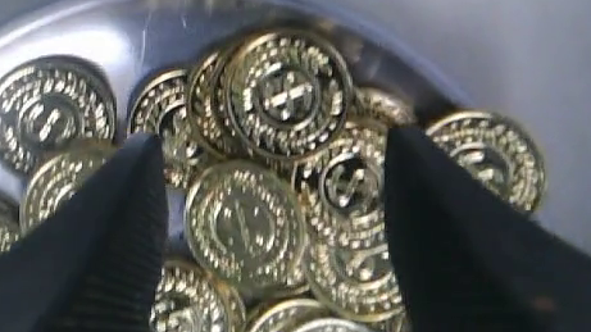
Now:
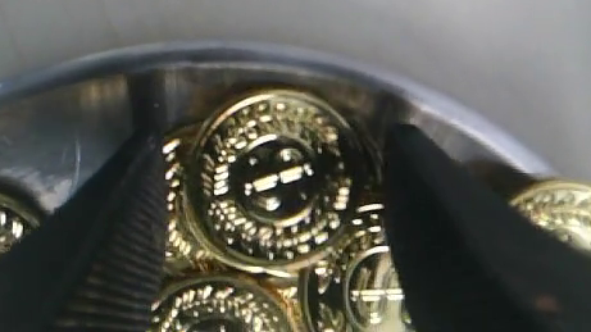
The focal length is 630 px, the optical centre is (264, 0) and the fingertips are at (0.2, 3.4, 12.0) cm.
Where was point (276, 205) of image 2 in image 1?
[287, 116]
